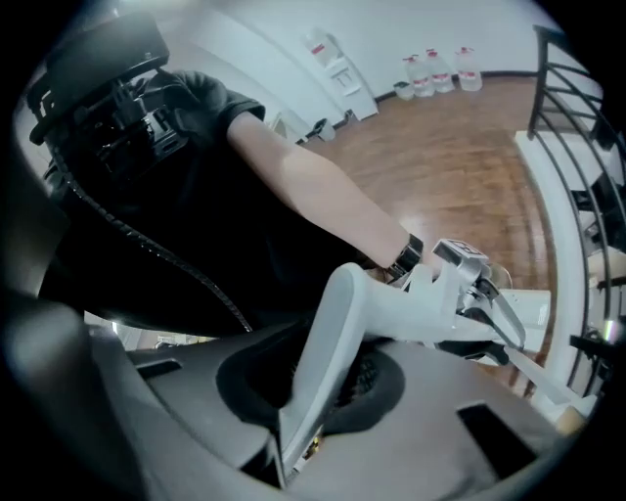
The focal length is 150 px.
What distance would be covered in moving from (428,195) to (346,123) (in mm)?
1738

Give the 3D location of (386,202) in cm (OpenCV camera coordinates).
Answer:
(63.9, -39.4, 118.0)

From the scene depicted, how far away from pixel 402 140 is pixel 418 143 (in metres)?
0.18

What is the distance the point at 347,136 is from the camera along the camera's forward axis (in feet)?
5.64

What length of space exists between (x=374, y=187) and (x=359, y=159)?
47.7cm

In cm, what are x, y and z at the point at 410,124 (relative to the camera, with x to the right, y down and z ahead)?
(103.3, -130.7, 113.2)

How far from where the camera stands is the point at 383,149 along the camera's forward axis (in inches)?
51.51

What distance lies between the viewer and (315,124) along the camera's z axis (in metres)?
1.87

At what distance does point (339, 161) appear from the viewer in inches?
66.64

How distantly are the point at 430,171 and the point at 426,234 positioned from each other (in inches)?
22.02

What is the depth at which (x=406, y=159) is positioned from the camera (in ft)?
3.68

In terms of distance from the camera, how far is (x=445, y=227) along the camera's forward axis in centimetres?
82.5

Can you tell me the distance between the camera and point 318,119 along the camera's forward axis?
1863mm

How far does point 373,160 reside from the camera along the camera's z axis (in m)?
1.37

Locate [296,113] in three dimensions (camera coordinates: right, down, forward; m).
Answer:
(-0.252, -2.046, 1.786)

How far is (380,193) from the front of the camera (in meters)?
1.24
